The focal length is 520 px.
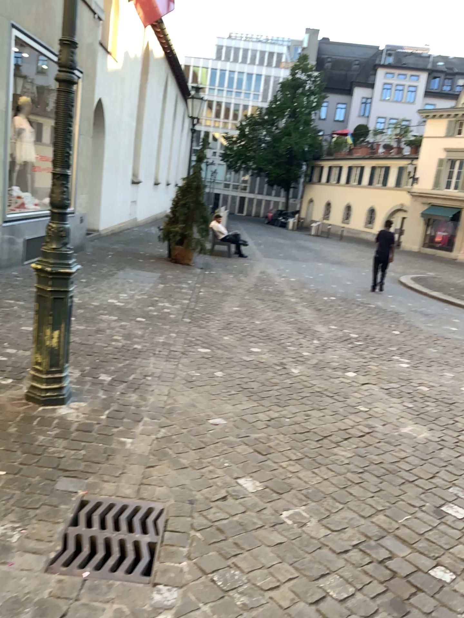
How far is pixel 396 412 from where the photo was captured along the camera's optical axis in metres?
3.84

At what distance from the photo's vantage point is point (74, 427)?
111 inches

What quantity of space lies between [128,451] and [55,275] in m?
1.08

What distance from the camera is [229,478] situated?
8.37ft

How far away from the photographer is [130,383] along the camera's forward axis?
3650mm

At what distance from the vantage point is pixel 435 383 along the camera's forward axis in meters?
4.73

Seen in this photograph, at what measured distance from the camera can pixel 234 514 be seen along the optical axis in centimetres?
224

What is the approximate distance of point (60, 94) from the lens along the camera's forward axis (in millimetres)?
2859

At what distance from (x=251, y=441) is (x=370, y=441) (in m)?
0.79

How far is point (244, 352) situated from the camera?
491 cm

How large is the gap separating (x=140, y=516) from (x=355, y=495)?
108 centimetres

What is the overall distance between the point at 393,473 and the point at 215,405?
3.99 ft

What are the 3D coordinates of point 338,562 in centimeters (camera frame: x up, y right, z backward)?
(-101, 42, -202)

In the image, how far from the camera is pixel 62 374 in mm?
3424

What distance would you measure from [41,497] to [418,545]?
5.28 feet

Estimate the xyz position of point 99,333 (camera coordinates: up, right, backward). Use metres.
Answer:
(-0.29, -1.23, -4.81)

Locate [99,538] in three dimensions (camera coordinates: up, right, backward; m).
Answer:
(-0.91, -0.51, -1.99)

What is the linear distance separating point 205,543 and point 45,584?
60 cm
